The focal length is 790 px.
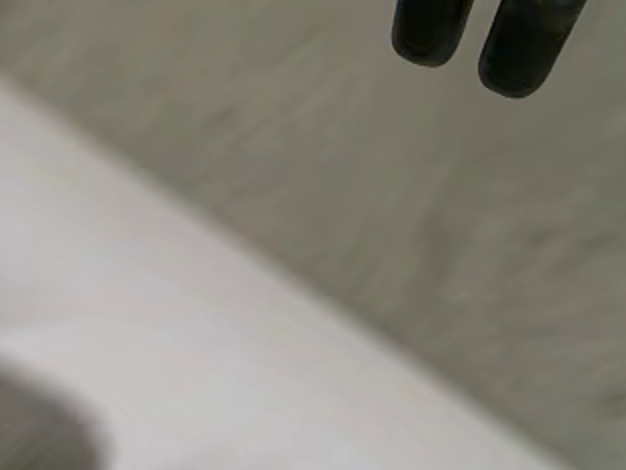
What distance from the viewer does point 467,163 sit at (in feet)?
2.215

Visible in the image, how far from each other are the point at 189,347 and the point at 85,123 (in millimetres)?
380

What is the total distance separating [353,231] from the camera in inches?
28.22

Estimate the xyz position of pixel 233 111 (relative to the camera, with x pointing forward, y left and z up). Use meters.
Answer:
(0.758, 0.078, 0.119)

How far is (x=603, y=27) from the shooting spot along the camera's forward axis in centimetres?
63.0

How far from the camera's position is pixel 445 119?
68.0cm

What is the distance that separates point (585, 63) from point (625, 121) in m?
0.053

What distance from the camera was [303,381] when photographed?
581 mm

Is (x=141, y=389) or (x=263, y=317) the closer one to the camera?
(x=141, y=389)

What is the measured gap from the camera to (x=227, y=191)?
76.5 centimetres

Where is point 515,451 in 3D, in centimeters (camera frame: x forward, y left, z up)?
(64.2, -15.7, -17.0)

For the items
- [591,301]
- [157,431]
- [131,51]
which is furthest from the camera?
[131,51]

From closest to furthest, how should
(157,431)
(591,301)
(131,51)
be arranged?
(157,431)
(591,301)
(131,51)

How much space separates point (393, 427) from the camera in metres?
0.584

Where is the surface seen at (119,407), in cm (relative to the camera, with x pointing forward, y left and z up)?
(44.9, 11.3, -10.1)

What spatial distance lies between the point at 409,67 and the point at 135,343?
0.338 meters

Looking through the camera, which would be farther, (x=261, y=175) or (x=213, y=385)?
(x=261, y=175)

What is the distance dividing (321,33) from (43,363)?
1.334 ft

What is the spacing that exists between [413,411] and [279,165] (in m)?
0.258

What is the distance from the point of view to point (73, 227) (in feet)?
2.063

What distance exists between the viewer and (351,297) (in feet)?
2.364

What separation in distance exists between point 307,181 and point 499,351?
22.2 centimetres

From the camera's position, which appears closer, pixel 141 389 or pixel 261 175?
pixel 141 389
